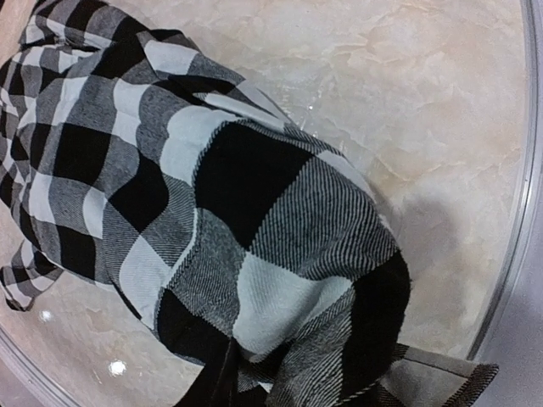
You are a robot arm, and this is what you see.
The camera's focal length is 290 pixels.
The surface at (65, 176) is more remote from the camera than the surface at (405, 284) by 0.090 m.
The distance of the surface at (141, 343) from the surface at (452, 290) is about 0.275 m.
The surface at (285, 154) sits 0.092 m from the camera.
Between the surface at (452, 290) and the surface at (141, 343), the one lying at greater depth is the surface at (141, 343).
